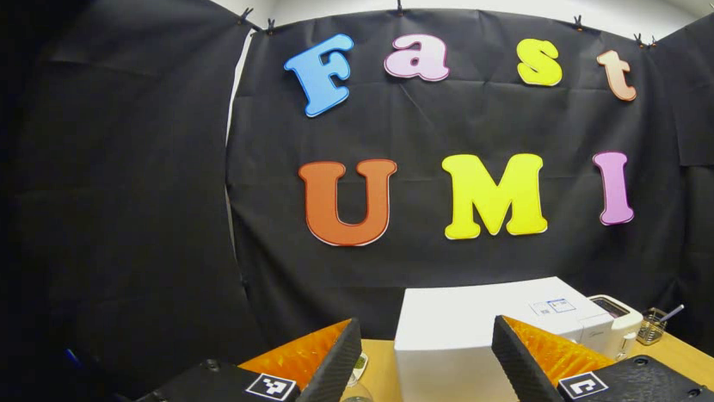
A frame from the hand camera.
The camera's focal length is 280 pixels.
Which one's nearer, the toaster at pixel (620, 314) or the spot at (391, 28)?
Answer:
the toaster at pixel (620, 314)
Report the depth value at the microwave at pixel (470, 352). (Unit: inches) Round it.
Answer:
13 inches
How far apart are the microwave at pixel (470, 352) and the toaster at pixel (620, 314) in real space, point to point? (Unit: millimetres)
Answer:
422 millimetres
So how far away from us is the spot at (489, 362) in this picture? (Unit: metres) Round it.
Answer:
0.33 metres
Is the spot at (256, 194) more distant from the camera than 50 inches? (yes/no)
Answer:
no
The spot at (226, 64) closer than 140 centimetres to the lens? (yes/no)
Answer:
yes
